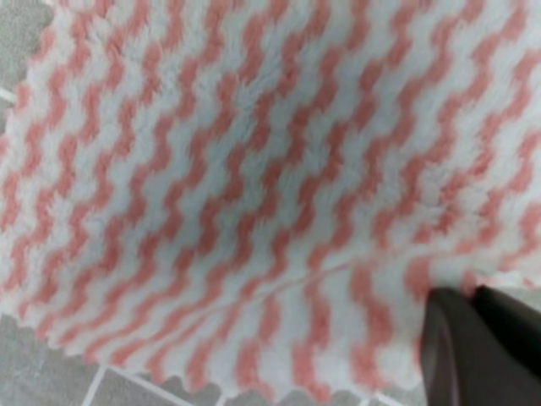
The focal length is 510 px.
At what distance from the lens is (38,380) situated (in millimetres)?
216
